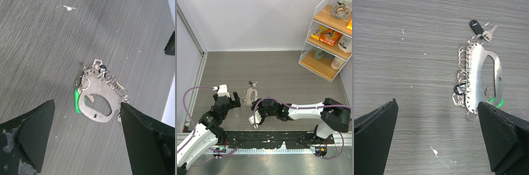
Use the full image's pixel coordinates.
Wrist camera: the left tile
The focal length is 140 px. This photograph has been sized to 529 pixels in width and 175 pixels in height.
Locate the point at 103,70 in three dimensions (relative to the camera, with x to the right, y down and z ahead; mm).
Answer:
(32, -33, 282)

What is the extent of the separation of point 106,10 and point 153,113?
0.425m

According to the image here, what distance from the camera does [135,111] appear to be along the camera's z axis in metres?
0.110

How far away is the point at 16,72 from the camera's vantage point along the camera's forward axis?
17.1 centimetres

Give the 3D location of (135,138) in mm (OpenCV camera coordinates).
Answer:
(34, 36, 100)

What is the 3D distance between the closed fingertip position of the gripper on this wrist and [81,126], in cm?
12.9

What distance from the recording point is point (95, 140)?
0.992 feet

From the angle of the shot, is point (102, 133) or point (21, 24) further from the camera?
point (102, 133)

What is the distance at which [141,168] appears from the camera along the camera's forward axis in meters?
0.090

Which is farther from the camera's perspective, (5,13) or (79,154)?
(79,154)

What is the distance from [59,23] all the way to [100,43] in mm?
93

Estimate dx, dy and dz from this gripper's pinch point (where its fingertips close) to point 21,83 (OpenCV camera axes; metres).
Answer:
(-0.080, -0.022, 0.029)

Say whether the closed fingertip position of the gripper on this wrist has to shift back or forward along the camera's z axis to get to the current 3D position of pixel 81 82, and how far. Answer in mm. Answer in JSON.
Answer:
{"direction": "forward", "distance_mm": 94}

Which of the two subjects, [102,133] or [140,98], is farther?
[140,98]

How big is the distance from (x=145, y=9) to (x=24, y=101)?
0.377 metres

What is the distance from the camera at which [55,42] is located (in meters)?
0.203

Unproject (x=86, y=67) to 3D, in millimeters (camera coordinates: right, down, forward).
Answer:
(-2, -35, 253)

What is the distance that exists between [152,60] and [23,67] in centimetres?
40.2

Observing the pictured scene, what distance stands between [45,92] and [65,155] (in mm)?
123

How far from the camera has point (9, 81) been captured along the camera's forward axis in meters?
0.168

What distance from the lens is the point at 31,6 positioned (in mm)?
172

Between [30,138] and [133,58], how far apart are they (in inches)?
13.11

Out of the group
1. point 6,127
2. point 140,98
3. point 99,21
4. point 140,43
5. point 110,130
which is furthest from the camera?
point 140,98

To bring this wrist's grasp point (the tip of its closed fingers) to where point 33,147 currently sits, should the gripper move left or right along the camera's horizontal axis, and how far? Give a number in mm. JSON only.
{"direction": "left", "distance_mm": 35}

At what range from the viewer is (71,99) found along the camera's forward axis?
23.9cm

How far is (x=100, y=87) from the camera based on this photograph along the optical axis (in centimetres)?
27.9

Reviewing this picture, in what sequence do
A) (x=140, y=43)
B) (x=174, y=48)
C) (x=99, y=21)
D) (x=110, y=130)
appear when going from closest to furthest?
(x=174, y=48) → (x=99, y=21) → (x=110, y=130) → (x=140, y=43)
